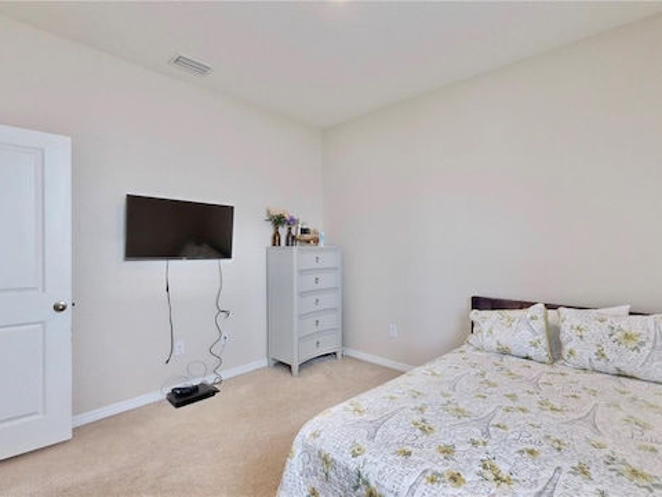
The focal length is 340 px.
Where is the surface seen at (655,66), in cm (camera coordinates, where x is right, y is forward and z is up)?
(198, 199, 110)

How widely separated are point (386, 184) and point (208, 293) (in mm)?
2002

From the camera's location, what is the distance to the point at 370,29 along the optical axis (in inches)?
88.4

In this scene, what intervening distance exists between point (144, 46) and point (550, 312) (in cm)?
338

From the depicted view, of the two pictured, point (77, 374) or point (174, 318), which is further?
point (174, 318)

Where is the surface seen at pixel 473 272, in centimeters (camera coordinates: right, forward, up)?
(121, 283, -20)

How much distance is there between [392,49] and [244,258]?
2.23 metres

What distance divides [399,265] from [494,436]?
2.23 meters

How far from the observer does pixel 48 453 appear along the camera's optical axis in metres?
2.13

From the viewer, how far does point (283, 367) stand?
349 cm

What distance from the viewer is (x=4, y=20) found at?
88.0 inches

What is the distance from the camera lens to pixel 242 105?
338cm

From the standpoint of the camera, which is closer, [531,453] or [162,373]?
[531,453]

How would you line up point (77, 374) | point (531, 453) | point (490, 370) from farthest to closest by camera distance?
point (77, 374)
point (490, 370)
point (531, 453)

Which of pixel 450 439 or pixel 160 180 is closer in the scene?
pixel 450 439

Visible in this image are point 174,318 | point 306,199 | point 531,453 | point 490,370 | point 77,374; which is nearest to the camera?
point 531,453

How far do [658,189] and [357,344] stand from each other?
2809mm

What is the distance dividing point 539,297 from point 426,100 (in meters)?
1.97

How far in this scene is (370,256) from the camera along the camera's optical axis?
361 centimetres

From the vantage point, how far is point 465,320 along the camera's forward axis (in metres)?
2.90

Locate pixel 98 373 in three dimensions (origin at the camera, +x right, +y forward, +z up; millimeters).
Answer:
(-1677, 2562, -905)

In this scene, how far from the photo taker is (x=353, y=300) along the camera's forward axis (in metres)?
3.78

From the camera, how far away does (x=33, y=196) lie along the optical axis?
2140mm
